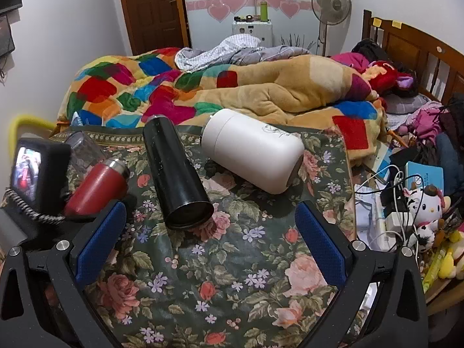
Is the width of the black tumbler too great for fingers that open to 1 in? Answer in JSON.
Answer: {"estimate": true}
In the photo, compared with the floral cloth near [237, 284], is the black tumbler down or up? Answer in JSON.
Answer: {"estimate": "up"}
